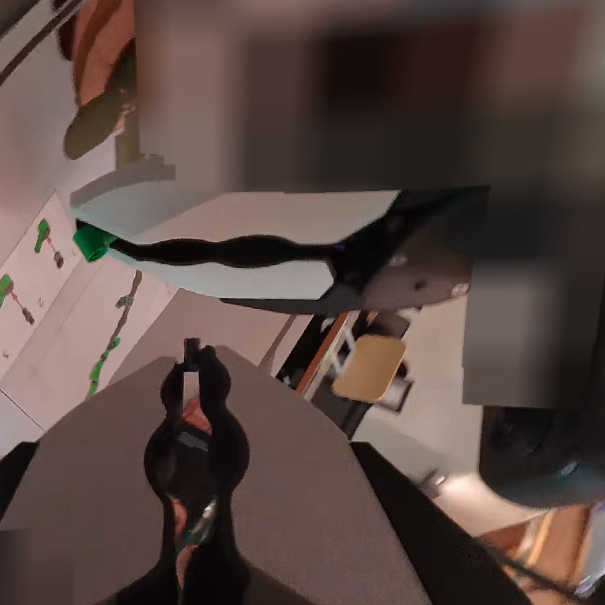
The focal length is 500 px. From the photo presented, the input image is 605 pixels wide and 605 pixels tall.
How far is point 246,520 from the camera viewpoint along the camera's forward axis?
0.239ft

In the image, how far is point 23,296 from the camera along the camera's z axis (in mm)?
152

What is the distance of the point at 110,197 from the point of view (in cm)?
12.7

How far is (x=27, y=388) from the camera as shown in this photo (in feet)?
0.564

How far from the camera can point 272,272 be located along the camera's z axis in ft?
0.503
